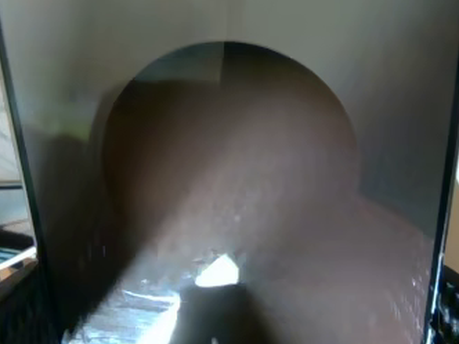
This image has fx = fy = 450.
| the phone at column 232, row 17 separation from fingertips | 6 cm. |
